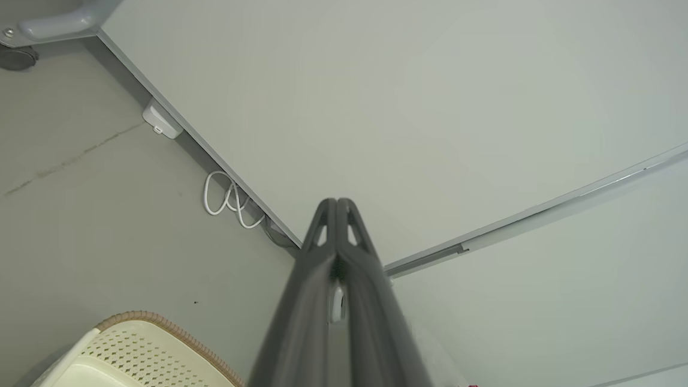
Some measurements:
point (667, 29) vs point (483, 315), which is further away point (483, 315)
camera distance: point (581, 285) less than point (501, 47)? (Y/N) N
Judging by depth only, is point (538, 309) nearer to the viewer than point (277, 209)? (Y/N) N
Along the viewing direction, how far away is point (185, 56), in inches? approximately 24.3 inches
